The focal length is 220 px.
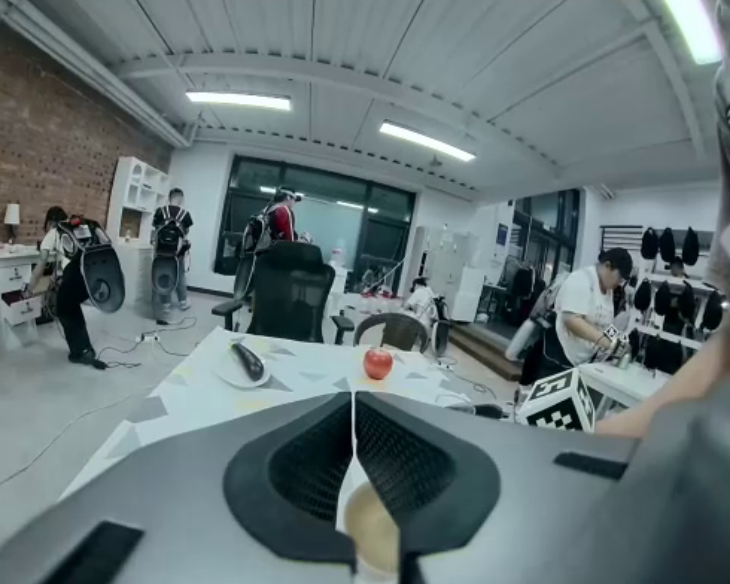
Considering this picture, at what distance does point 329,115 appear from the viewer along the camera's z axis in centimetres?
251.4

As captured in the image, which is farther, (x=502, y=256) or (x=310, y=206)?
(x=502, y=256)

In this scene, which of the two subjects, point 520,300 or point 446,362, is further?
point 520,300

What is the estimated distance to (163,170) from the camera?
265.6cm

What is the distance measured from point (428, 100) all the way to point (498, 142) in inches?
38.28

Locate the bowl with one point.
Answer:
(374, 534)

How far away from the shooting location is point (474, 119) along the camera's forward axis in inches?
79.64

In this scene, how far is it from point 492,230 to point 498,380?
3.46 meters

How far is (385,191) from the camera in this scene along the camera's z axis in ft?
13.54

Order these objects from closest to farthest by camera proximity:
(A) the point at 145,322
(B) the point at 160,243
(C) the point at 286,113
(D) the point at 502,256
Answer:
(A) the point at 145,322, (B) the point at 160,243, (C) the point at 286,113, (D) the point at 502,256

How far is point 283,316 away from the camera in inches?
51.58

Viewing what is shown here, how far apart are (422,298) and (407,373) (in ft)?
8.38

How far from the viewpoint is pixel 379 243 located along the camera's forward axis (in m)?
4.26

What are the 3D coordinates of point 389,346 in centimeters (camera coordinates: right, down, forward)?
(19.5, 42.9, 175.2)

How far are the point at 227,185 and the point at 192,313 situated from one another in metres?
2.31

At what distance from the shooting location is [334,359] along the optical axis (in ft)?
2.09

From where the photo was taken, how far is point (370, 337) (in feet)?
5.99

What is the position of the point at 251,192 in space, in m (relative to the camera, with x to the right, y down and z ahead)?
(-2.033, -1.784, 3.547)
